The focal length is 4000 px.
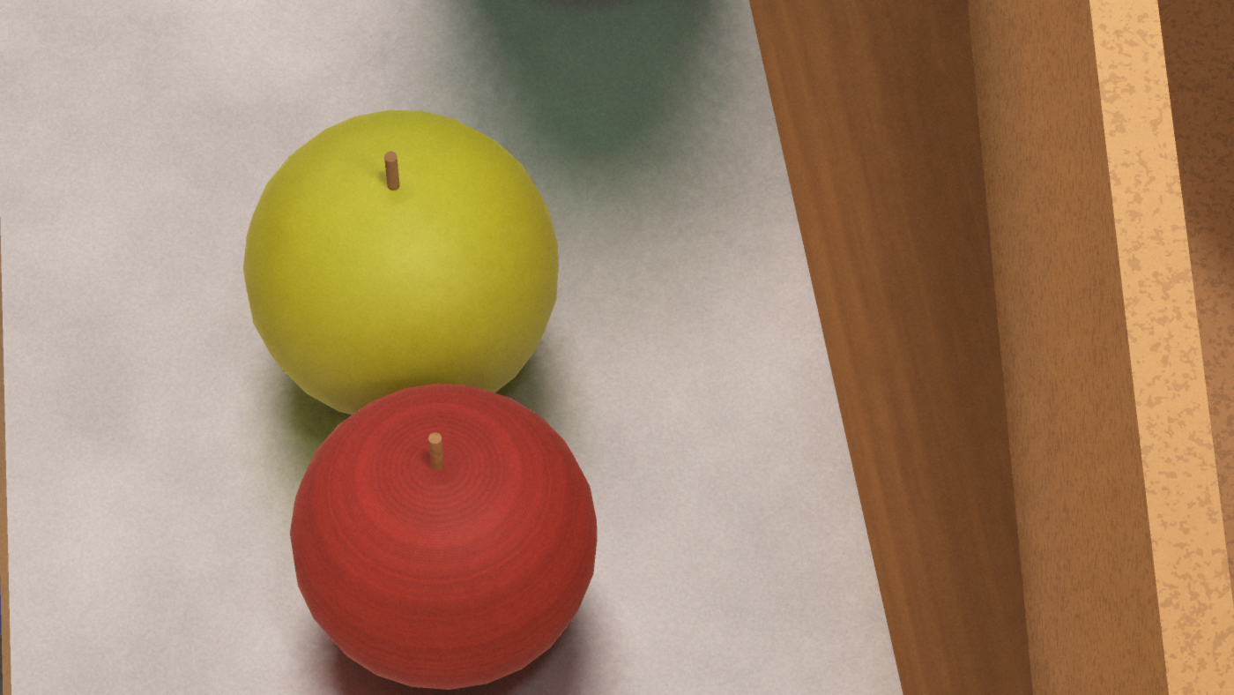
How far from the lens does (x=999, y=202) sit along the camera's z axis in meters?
0.84

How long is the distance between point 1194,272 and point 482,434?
0.17m

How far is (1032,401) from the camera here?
0.79 metres

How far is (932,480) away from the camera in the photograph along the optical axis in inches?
32.58

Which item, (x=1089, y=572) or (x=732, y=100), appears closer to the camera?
(x=1089, y=572)

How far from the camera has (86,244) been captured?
0.86 m

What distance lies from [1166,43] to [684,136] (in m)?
0.11

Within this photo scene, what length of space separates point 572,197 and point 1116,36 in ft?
0.70

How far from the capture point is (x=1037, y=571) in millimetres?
786

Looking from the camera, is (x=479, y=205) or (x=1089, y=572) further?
(x=479, y=205)

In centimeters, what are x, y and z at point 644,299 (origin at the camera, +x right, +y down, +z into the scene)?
(0.6, -1.0, 85.2)

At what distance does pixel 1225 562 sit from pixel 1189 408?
0.092ft

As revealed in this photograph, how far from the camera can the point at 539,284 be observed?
807mm

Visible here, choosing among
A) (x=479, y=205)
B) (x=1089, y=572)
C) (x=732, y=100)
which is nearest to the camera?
(x=1089, y=572)

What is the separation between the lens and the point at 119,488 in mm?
829

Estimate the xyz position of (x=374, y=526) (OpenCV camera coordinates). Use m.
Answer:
(-0.046, 0.034, 0.764)

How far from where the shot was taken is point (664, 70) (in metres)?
0.88

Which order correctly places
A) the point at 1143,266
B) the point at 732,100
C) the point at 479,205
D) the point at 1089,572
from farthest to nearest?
the point at 732,100, the point at 479,205, the point at 1089,572, the point at 1143,266

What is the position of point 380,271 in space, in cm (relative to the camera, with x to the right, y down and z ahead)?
(-4.7, -1.5, 79.0)

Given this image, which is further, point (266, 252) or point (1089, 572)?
point (266, 252)

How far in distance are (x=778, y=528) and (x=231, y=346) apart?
12.3 cm

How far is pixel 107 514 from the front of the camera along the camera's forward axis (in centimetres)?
82.5

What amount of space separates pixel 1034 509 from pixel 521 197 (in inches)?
4.75
